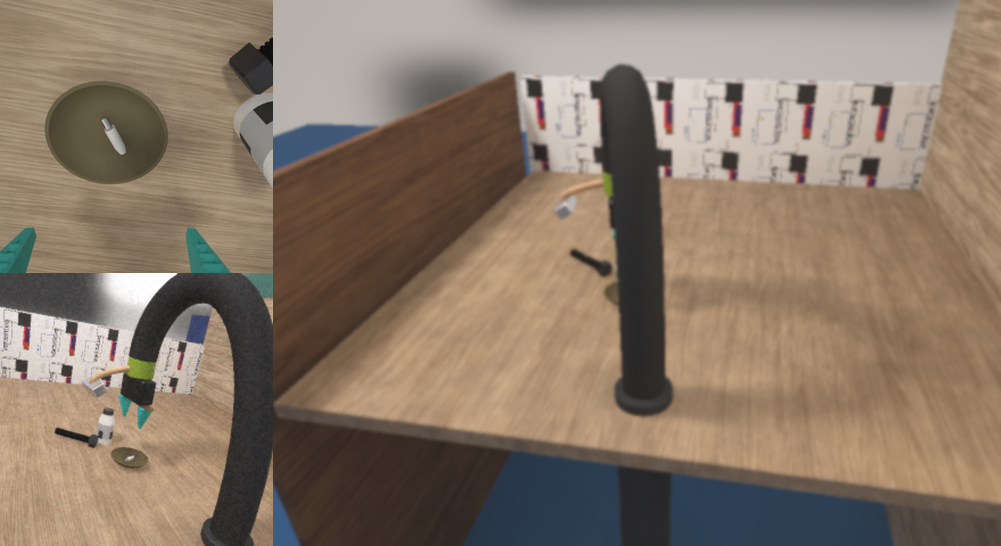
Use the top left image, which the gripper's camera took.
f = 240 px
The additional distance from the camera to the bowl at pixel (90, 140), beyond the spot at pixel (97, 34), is 4 centimeters.
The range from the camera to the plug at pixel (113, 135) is 20 centimeters.
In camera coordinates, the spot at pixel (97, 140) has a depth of 21 centimeters.
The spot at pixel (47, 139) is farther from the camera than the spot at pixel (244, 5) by 3 centimeters.
